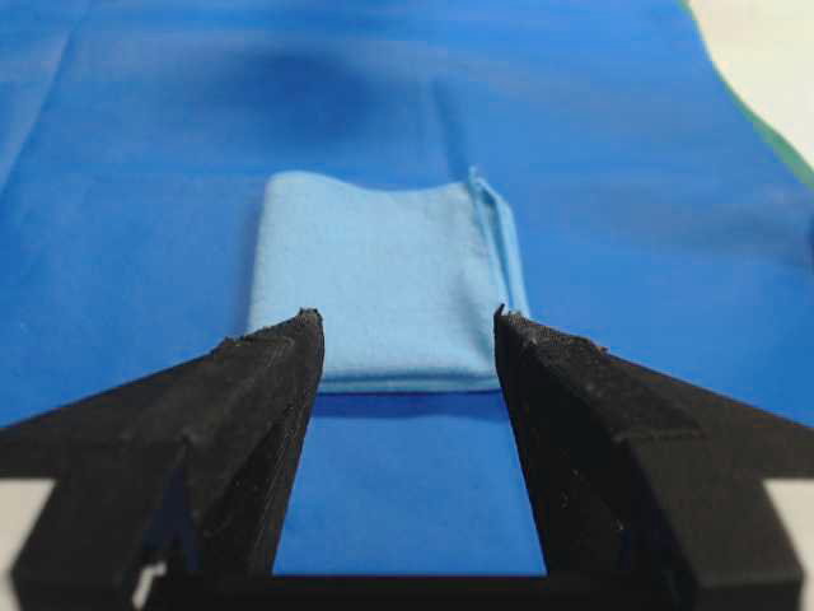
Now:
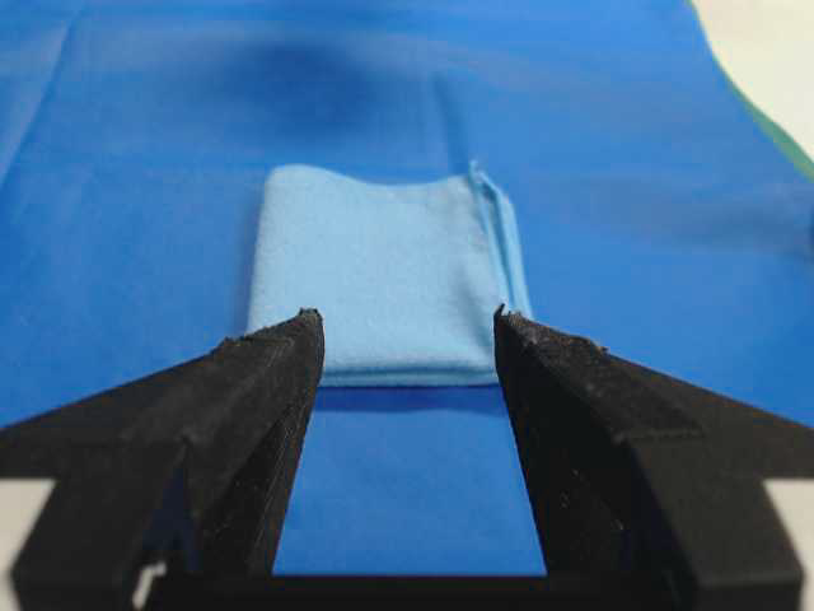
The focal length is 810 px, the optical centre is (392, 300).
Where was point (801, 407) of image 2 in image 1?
[800, 413]
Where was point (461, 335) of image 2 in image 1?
[460, 341]
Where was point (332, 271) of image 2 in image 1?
[332, 277]
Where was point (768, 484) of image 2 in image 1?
on the gripper
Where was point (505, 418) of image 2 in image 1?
[505, 421]
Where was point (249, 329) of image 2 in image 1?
[250, 330]
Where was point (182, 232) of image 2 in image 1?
[182, 238]
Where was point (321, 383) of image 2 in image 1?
[320, 388]
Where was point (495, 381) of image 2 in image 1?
[495, 386]
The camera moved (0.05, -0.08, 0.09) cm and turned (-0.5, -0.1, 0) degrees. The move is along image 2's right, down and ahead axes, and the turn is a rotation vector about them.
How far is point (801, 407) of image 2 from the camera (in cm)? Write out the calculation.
In image 1: (800, 413)
Lens distortion: small
With the camera's turn undone = (800, 413) rotated by (0.5, 0.1, 0) degrees = (801, 406)
Disparity in y = 406 - 407 = -1 px, too small to triangulate
Depth by eye ≈ 41.9 cm
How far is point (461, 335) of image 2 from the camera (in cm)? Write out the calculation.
In image 1: (460, 341)
Lens distortion: small
With the camera's turn undone = (460, 341) rotated by (0.5, 0.1, 0) degrees = (461, 334)
Disparity in y = 334 - 335 = -1 px, too small to triangulate
Depth by eye ≈ 40.6 cm
